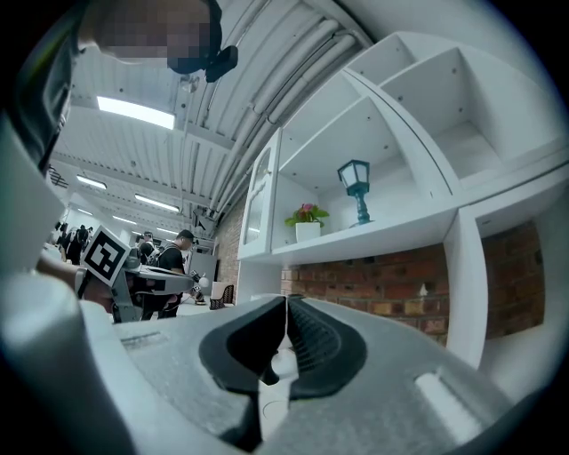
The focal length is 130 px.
point (316, 151) camera distance: 0.41 m.
Euclidean distance point (221, 142) to point (316, 151): 1.78 m.
dist point (260, 178) to point (400, 243): 0.65 m.
point (400, 243) range from camera: 0.23 m.
